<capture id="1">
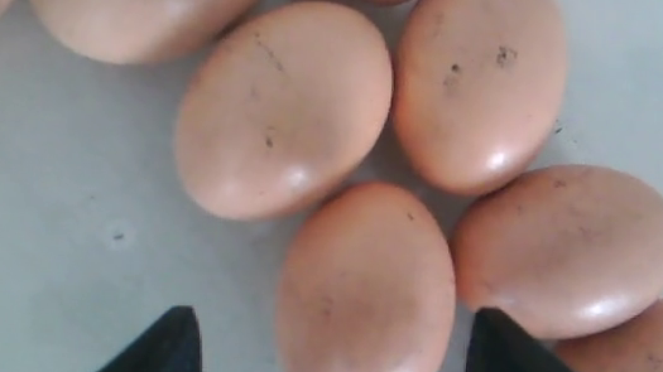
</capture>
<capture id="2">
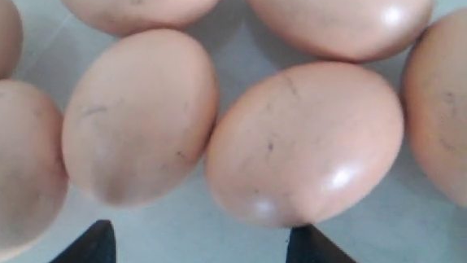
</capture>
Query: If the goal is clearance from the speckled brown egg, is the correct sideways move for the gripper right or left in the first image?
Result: left
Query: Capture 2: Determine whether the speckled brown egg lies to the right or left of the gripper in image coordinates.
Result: right
